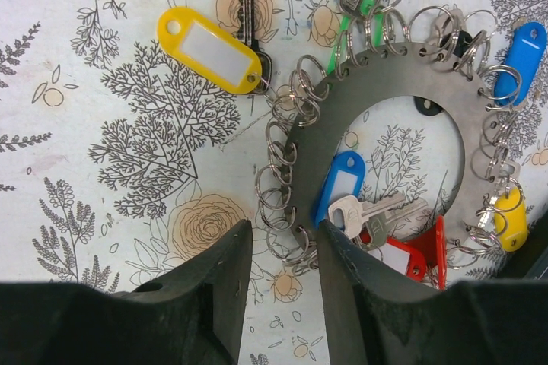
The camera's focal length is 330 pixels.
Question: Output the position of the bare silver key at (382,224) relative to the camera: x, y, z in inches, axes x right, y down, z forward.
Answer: (2.2, 0.9, 7.6)

